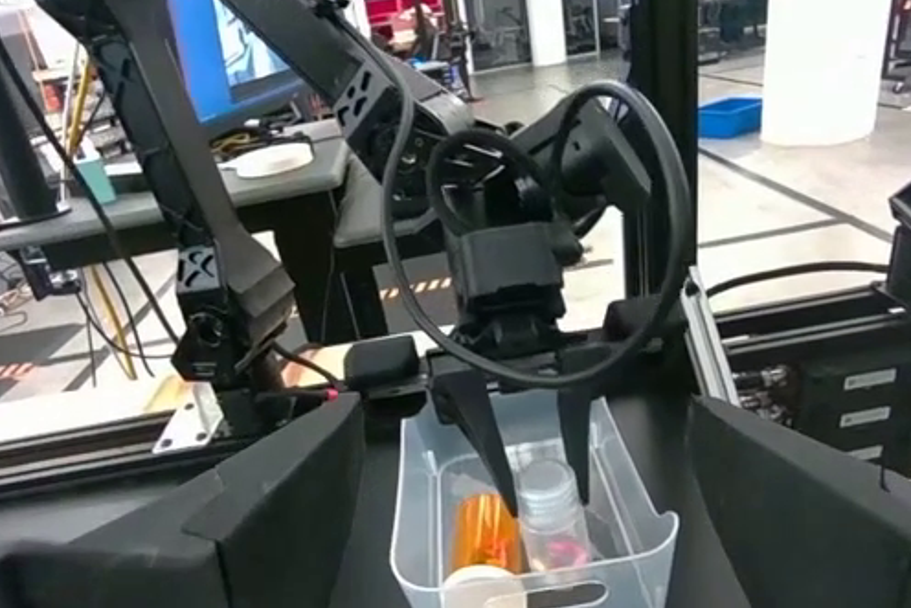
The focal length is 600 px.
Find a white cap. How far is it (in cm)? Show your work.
Location: (483, 596)
Endpoints: (441, 601), (526, 601)
Size in the image = 526 - 441 = 85 px
Real size ≈ 4.1 cm
Depth = focal length * real size / size in the image = 600 * 4.1 / 85 = 28.9 cm
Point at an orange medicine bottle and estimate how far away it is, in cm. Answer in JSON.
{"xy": [483, 522], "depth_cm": 34.7}
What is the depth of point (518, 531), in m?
0.345
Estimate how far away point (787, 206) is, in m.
2.786
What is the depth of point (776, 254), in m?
2.332
